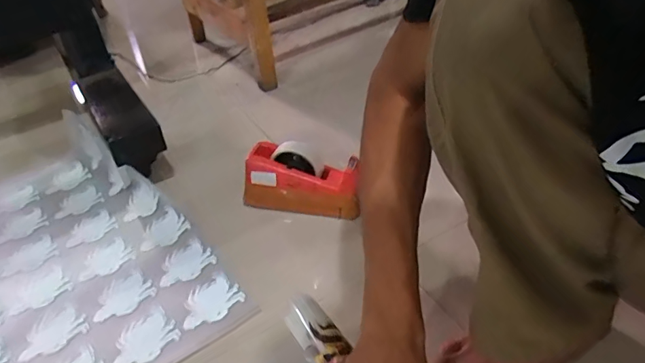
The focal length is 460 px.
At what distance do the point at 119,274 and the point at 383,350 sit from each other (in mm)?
470

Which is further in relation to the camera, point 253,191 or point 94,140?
point 94,140

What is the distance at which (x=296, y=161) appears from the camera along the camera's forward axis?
0.75 m

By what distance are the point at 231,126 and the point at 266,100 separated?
14.3 centimetres

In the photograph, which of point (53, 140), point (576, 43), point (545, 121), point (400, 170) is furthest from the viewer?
point (53, 140)

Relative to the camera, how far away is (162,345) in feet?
1.97

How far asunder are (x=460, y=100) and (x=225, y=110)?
0.87 m

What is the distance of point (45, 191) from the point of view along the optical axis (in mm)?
904

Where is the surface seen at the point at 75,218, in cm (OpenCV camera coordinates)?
(-45.5, 6.9, 82.5)

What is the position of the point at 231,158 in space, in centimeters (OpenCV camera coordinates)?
(-20.6, -5.2, 102.9)

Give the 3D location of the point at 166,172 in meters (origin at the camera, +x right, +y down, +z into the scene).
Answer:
(-0.316, -0.019, 0.917)

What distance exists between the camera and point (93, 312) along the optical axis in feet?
2.13

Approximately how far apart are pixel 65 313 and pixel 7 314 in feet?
0.28

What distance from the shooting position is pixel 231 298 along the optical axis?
0.65 m

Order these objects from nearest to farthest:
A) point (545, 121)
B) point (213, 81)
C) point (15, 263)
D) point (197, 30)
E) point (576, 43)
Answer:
point (576, 43) → point (545, 121) → point (15, 263) → point (213, 81) → point (197, 30)

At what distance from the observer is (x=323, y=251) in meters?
0.71

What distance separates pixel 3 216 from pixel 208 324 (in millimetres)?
526

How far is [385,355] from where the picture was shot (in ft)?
1.33

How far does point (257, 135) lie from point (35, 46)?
1.06 metres

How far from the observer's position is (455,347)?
570 millimetres

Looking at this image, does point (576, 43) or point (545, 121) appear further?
point (545, 121)

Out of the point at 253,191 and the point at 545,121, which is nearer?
the point at 545,121

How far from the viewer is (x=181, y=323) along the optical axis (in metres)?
0.63
